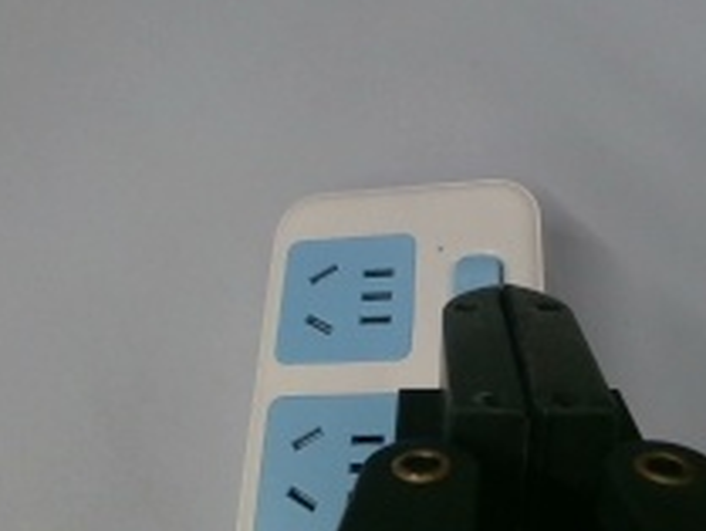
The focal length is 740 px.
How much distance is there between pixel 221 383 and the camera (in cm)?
21.7

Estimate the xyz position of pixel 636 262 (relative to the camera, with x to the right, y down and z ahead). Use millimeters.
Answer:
(78, -1, 196)

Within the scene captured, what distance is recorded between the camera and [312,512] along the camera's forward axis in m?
0.162

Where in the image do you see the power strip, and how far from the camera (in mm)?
[353,377], 174 mm

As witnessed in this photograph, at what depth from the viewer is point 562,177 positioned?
0.215 metres

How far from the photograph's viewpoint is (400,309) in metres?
0.178

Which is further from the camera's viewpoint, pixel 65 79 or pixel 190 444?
pixel 65 79

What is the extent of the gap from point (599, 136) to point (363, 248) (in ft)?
0.277

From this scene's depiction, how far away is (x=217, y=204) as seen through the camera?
0.248 m

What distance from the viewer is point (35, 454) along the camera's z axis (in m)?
0.225

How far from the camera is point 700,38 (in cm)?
22.3

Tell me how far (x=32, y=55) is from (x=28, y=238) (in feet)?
0.291

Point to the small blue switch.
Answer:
(481, 279)

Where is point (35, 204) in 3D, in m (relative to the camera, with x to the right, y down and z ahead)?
(-0.111, -0.021, 0.272)

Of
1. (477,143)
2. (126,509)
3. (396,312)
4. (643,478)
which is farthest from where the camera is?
(477,143)

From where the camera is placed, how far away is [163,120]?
0.273 m

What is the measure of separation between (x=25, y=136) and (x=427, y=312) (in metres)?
0.190

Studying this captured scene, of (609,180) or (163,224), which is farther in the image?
(163,224)

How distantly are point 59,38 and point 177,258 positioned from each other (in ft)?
0.419
